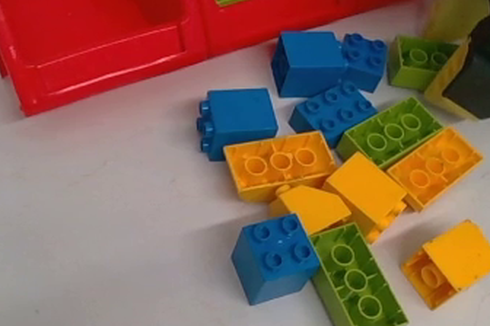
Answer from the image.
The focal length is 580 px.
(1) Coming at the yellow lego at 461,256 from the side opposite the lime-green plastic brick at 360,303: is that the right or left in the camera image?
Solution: Right.
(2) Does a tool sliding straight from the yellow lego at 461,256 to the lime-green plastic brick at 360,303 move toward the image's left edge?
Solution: Yes.
